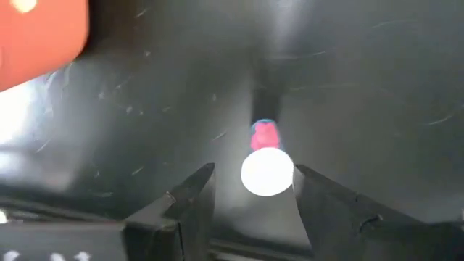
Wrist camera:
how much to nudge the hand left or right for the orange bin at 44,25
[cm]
11.1 to the left
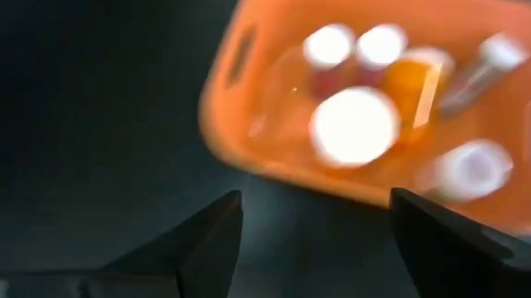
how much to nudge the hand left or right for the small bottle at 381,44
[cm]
4.6 to the right
